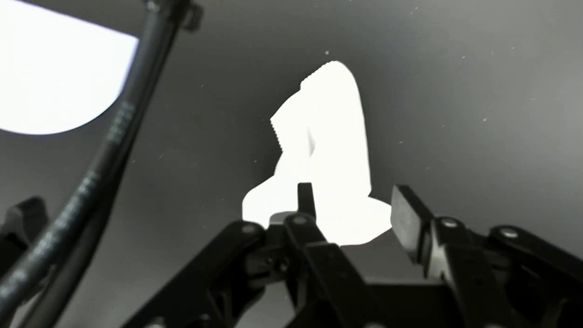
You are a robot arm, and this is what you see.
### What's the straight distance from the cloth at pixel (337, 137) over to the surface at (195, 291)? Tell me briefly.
Around 22.5 centimeters.

